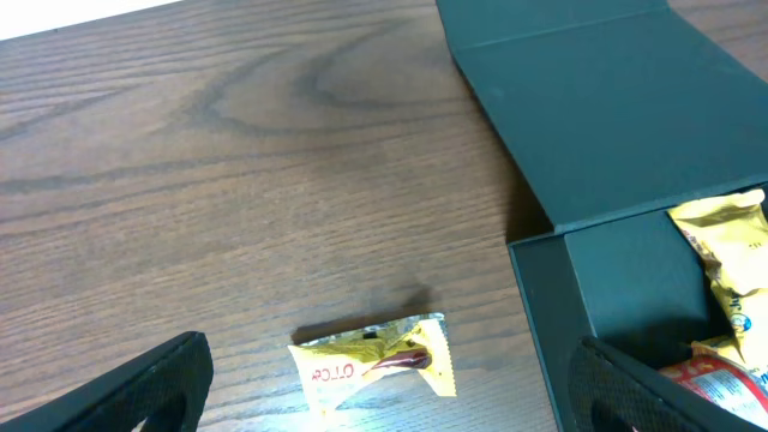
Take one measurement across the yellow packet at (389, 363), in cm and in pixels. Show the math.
Real size ≈ 10.4 cm
Edges: (302, 380), (449, 352)
Size in the image = sqrt((449 - 302)^2 + (380 - 352)^2) = 150 px
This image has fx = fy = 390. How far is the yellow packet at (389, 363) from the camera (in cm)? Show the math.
Distance = focal length * real size / size in the image = 390 * 10.4 / 150 = 27.0 cm
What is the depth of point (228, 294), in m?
0.288
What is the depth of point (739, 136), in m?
0.249
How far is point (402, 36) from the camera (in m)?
0.325
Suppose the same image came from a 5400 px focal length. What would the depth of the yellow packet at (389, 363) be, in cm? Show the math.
Distance = focal length * real size / size in the image = 5400 * 10.4 / 150 = 374.4 cm
